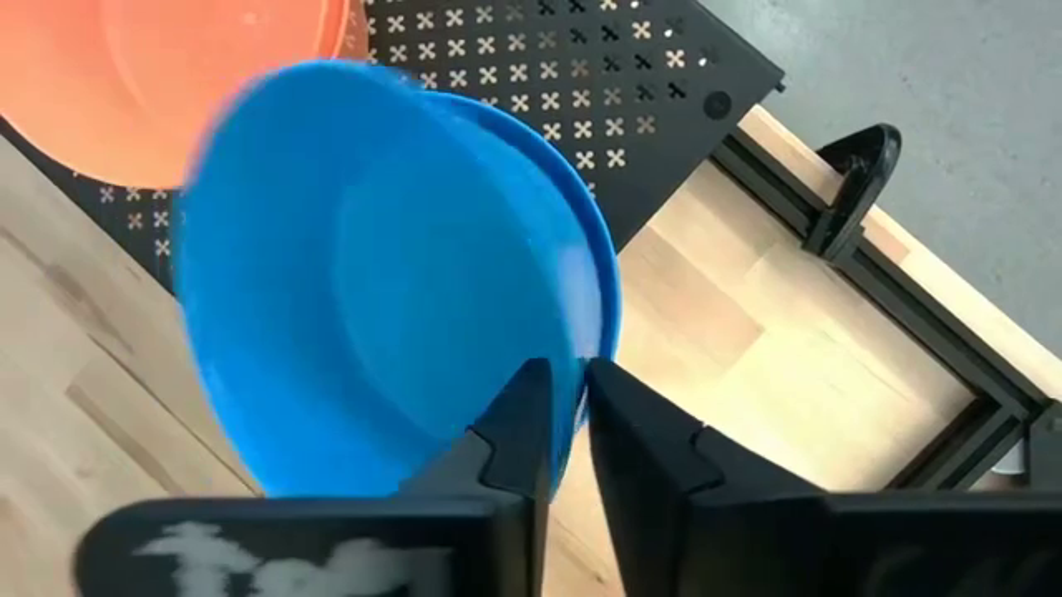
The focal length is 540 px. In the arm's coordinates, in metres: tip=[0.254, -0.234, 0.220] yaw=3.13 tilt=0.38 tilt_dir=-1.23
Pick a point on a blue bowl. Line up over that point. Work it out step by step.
Blue bowl: pixel (395, 256)
Where the gripper would land: (594, 324)
Gap right in the image: about -0.056 m
Gap up in the image: about 0.029 m
Image right, in the arm's axes = (cos(yaw), sin(yaw)) = (cos(3.13), sin(3.13)) = (-1.000, 0.012)
Image up, in the arm's axes = (-sin(yaw), cos(yaw)) = (-0.012, -1.000)
Move = gap right * image right + gap up * image up = -0.056 * (-1.000, 0.012) + 0.029 * (-0.012, -1.000) = (0.056, -0.030) m
Goal = tip + move = (0.254, -0.234) + (0.056, -0.030) = (0.310, -0.264) m
Distance to move = sqrt(0.056^2 + (-0.030)^2) = 0.064 m
Already lined up (within 0.02 m)? 0.064 >= 0.02, so no
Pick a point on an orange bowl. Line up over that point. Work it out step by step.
Orange bowl: pixel (123, 68)
Where the gripper would land: (594, 324)
Gap right in the image: about -0.164 m
Gap up in the image: about 0.098 m
Image right, in the arm's axes = (cos(yaw), sin(yaw)) = (cos(3.13), sin(3.13)) = (-1.000, 0.012)
Image up, in the arm's axes = (-sin(yaw), cos(yaw)) = (-0.012, -1.000)
Move = gap right * image right + gap up * image up = -0.164 * (-1.000, 0.012) + 0.098 * (-0.012, -1.000) = (0.163, -0.100) m
Goal = tip + move = (0.254, -0.234) + (0.163, -0.100) = (0.417, -0.334) m
Distance to move = sqrt(0.163^2 + (-0.100)^2) = 0.191 m
Already lined up (within 0.02 m)? 0.191 >= 0.02, so no
